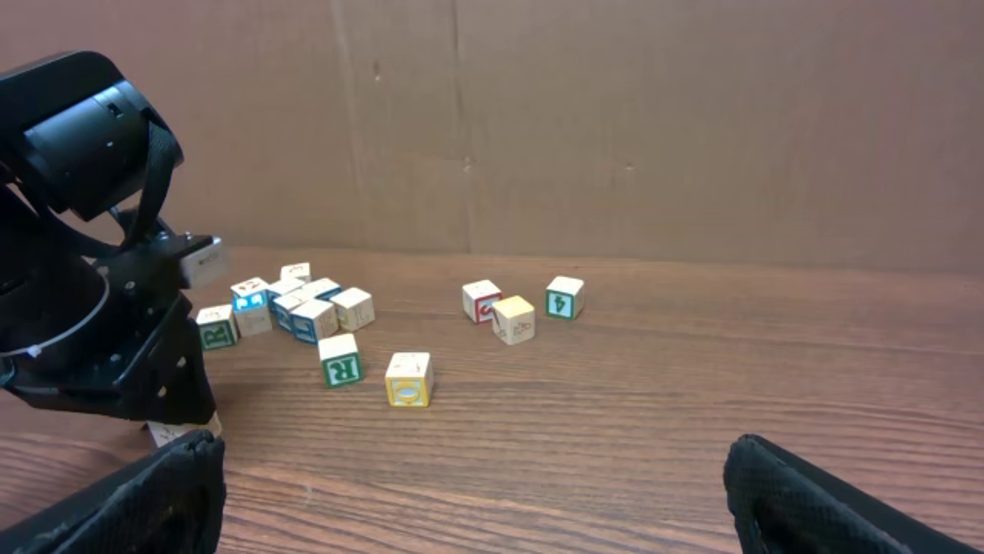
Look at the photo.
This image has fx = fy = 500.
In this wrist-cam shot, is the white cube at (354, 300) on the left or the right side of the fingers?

I'd say left.

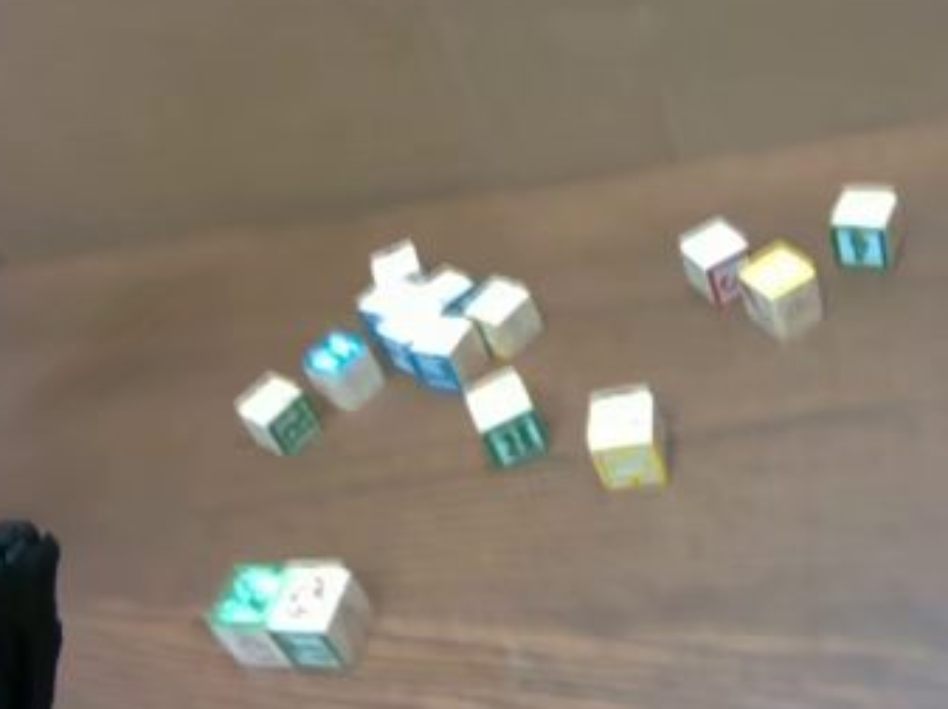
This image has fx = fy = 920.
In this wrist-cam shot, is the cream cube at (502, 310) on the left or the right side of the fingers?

I'd say left.

